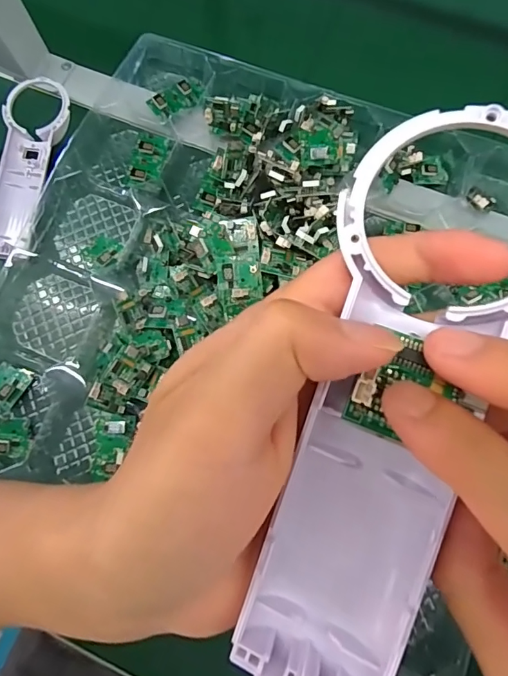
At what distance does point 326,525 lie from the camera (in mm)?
149

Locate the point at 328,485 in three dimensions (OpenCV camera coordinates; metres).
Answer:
(0.022, 0.043, 0.147)

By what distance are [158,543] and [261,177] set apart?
11.76 inches

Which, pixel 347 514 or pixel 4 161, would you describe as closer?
pixel 347 514

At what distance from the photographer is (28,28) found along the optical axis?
384mm

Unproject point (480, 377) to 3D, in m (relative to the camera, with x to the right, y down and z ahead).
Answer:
(0.052, 0.008, 0.112)

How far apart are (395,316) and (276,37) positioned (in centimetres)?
93.6

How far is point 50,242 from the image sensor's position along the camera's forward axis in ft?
1.244

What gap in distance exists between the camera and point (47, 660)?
0.425m

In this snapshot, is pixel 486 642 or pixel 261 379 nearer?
pixel 261 379

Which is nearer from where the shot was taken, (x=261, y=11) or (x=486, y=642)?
(x=486, y=642)

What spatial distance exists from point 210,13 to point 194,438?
3.016ft

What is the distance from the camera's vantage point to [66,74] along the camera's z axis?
0.425 metres

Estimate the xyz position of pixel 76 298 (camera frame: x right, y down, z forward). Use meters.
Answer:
(-0.148, -0.035, 0.374)

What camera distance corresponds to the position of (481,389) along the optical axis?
112mm

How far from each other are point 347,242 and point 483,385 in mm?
51

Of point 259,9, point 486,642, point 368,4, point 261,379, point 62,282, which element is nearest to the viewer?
point 261,379

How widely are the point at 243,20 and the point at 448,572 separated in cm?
94.6

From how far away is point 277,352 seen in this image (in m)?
0.112

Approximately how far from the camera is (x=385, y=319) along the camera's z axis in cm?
14.2

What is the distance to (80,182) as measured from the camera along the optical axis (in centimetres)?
37.9

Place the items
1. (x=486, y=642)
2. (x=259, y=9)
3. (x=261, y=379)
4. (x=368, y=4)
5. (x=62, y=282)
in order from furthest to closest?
(x=368, y=4) → (x=259, y=9) → (x=62, y=282) → (x=486, y=642) → (x=261, y=379)
